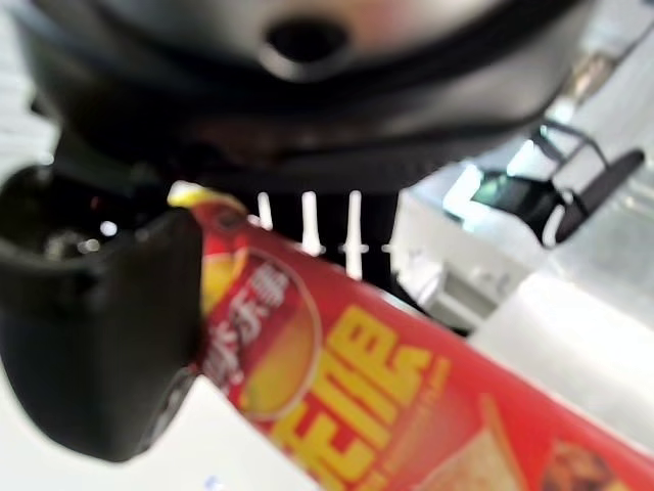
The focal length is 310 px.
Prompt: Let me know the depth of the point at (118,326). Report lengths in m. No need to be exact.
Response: Depth: 0.06 metres.

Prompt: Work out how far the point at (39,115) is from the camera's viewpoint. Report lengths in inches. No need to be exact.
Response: 3 inches or so.

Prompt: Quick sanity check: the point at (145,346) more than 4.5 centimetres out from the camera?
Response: Yes

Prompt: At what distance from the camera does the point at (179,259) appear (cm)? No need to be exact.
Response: 6 centimetres, roughly.

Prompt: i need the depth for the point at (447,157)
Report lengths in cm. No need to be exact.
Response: 6 centimetres or so.

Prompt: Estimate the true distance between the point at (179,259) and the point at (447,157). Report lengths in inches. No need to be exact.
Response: Around 2 inches, point to point.

